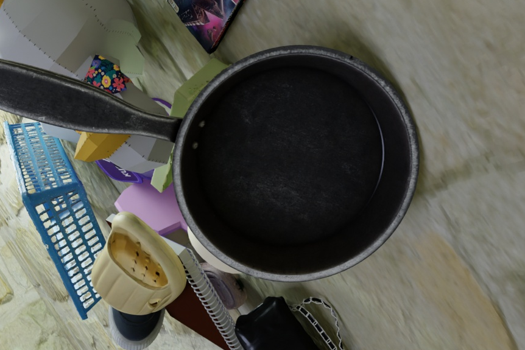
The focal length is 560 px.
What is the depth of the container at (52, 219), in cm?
100.7
